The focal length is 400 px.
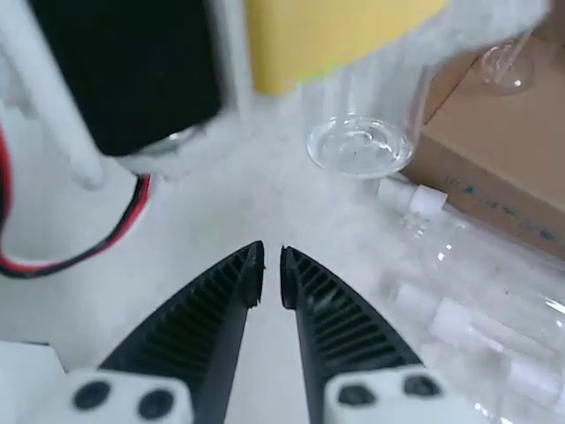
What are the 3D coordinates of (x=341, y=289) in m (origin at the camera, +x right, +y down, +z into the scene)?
(0.015, 0.022, 0.114)

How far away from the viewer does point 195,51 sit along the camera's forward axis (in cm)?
7.6

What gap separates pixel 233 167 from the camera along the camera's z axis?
0.923 feet

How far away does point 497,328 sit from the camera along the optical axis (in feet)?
0.755

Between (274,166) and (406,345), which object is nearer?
(406,345)

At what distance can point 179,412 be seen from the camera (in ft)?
0.227

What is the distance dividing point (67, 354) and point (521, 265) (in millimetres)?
281

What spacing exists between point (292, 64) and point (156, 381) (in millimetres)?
67

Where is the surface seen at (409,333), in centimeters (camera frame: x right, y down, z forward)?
(6.9, 7.0, 23.0)

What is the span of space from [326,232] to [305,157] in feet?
0.190

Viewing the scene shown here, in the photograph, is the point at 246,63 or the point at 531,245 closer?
the point at 246,63

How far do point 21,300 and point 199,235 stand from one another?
0.120 meters

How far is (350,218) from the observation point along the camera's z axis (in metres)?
0.258

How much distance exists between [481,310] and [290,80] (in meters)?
0.209

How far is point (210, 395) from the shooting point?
86mm

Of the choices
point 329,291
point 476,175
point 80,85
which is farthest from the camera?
point 476,175

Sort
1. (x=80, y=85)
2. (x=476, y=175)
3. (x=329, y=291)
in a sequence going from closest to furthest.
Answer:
(x=80, y=85)
(x=329, y=291)
(x=476, y=175)

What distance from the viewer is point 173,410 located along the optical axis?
6.9 centimetres

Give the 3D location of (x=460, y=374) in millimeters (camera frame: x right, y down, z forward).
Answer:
(96, 91, 224)

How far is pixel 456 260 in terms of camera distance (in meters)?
0.246

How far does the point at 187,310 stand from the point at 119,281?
17.5 cm

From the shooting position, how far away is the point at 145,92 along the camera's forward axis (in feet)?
0.253
